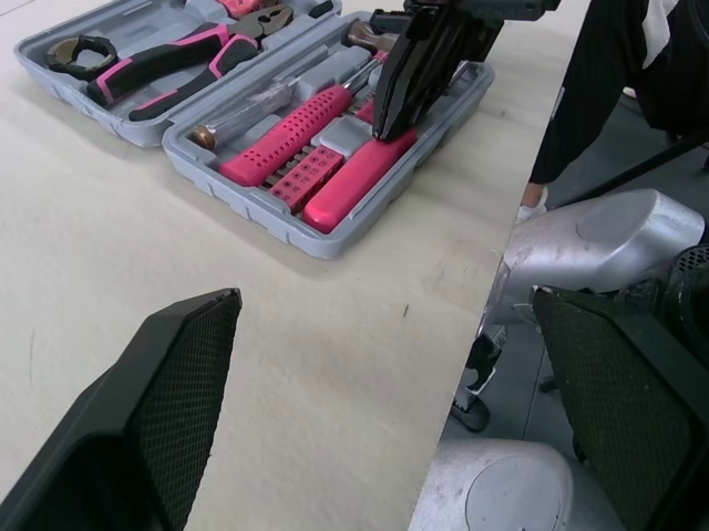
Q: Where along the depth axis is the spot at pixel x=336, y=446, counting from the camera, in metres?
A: 0.170 m
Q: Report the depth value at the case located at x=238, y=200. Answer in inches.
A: 8.4 in
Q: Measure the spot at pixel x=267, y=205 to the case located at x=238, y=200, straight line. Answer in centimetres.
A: 1.7 cm
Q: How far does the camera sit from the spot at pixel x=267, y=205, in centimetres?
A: 20.7 cm
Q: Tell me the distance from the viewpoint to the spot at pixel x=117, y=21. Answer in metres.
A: 0.298 m
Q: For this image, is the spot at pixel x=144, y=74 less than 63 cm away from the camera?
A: yes
